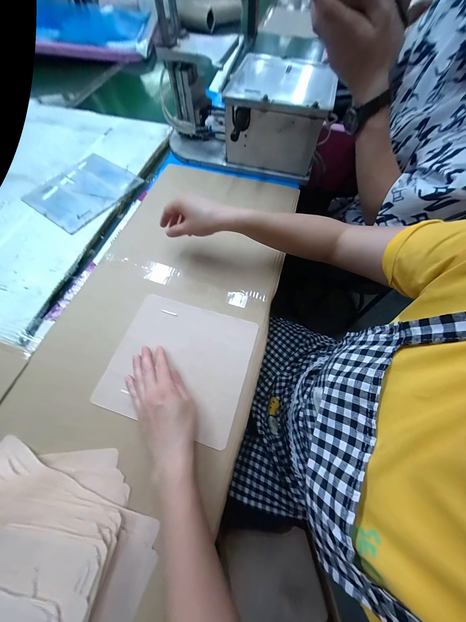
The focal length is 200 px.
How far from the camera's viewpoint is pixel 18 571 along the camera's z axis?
0.632ft

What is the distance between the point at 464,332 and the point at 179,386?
311mm

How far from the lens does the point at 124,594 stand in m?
0.22

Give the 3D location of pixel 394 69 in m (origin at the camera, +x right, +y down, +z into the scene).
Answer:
(0.392, -0.586, 0.490)

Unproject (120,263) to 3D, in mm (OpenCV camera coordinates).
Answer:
(-228, -97, 408)

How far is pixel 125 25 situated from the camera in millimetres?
996

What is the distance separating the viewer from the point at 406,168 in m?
0.41

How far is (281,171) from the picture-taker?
50.9 cm

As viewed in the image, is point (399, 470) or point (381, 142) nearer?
point (399, 470)

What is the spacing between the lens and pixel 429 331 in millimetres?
185

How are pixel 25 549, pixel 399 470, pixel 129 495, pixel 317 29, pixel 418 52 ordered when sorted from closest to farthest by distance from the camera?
1. pixel 399 470
2. pixel 25 549
3. pixel 129 495
4. pixel 317 29
5. pixel 418 52

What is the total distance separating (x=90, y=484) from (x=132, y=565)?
9.9 centimetres

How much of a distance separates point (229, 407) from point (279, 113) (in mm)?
568

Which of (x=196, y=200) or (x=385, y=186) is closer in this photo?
(x=196, y=200)

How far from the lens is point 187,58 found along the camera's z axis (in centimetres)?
42.9

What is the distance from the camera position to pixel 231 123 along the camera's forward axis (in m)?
0.45

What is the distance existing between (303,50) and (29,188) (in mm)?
1409

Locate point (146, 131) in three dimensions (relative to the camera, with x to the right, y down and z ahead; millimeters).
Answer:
(-253, -523, 589)

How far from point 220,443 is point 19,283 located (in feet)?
1.51

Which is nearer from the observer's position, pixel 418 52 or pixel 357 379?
pixel 357 379

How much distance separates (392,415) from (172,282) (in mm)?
367

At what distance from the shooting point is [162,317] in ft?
1.19

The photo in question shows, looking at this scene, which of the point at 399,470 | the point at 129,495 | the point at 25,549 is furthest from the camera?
the point at 129,495
